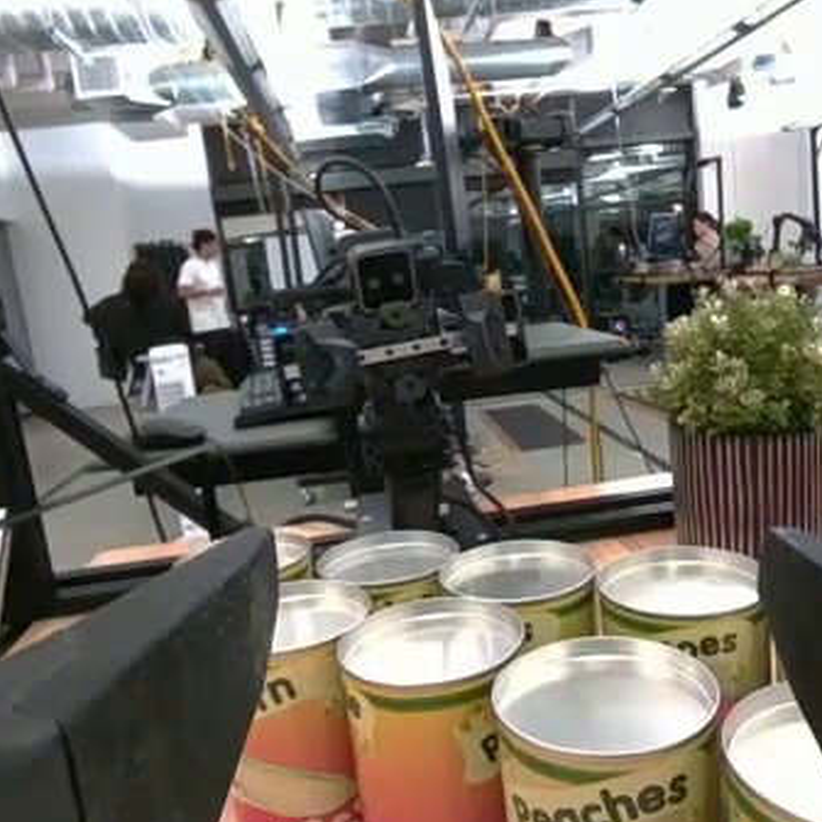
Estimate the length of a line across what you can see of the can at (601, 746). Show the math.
Real size ≈ 6.0 cm
Edges: (500, 746), (713, 746)
Size in the image = 713 - 500 = 213 px
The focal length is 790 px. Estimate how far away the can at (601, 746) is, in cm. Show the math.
Distance from the camera = focal length × real size / size in the image = 790 × 6.0 / 213 = 22.3 cm
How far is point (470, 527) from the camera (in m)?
0.756
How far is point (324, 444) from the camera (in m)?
1.093
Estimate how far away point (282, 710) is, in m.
0.295
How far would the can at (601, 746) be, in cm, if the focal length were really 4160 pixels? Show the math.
Distance from the camera = focal length × real size / size in the image = 4160 × 6.0 / 213 = 117.2 cm
